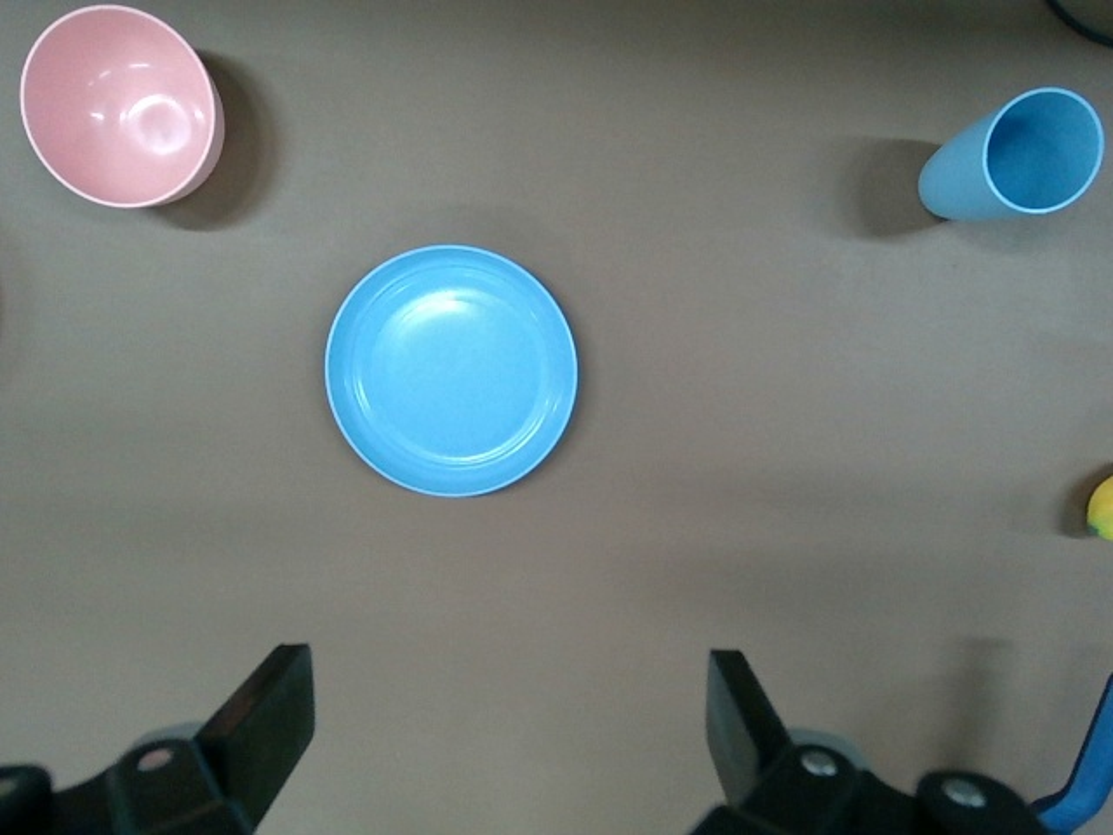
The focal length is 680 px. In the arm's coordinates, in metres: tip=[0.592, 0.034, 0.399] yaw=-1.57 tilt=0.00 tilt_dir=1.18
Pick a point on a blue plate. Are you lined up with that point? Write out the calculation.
Blue plate: pixel (449, 369)
Spot straight below the gripper: (543, 440)
Error right in the image ≈ -0.076 m
Error up in the image ≈ 0.057 m
Image right, in the arm's axes = (cos(yaw), sin(yaw)) = (cos(-1.57), sin(-1.57)) = (0.001, -1.000)
Image up, in the arm's axes = (-sin(yaw), cos(yaw)) = (1.000, 0.001)
Move = error right × image right + error up × image up = -0.076 × (0.001, -1.000) + 0.057 × (1.000, 0.001) = (0.057, 0.076) m
Goal = tip + move = (0.592, 0.034) + (0.057, 0.076) = (0.649, 0.110) m
Length of the move = √(0.057² + 0.076²) = 0.095 m
Lined up (within 0.02 m)? 0.095 ≥ 0.02, so no
